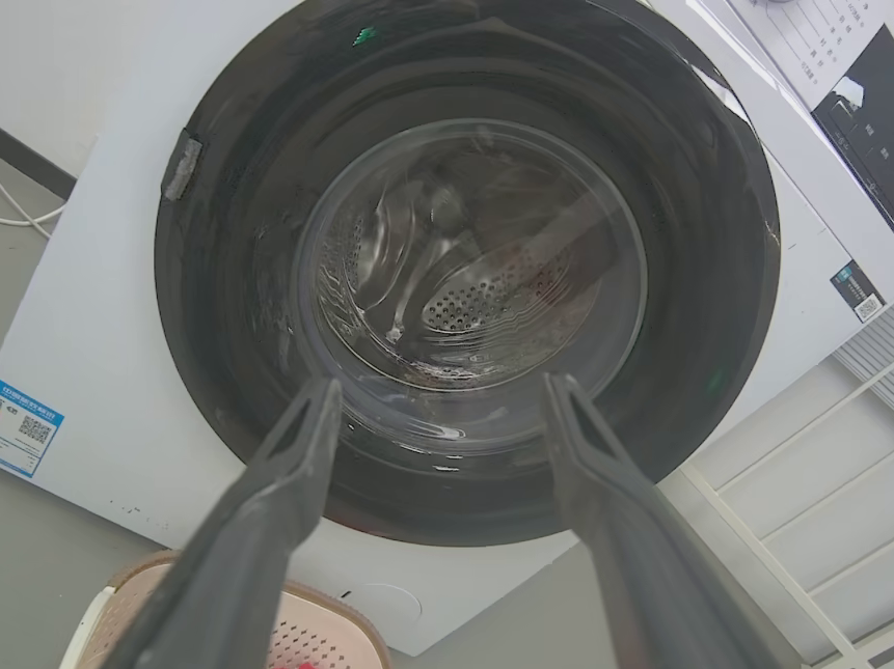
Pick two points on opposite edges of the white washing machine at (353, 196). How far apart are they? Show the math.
True span ≈ 62.1 cm
Opposite edges: (121, 92), (779, 389)
Span in pixels = √((779 - 121)² + (389 - 92)²) = 722 px
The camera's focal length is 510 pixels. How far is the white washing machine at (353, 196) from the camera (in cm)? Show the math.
Depth = focal length × true span / span in pixels = 510 × 62.1 / 722 = 43.9 cm
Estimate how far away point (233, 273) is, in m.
0.40
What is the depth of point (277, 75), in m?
0.33
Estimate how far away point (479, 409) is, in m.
0.53
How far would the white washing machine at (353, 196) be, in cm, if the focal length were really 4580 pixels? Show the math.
Depth = focal length × true span / span in pixels = 4580 × 62.1 / 722 = 393.9 cm
